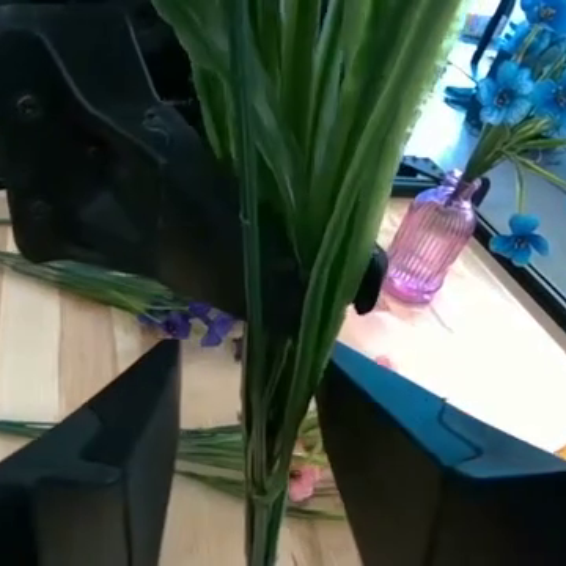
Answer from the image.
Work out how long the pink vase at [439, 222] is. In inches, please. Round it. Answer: about 5 in
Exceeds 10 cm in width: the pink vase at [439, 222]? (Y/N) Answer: N
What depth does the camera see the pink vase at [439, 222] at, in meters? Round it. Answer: about 0.46 m
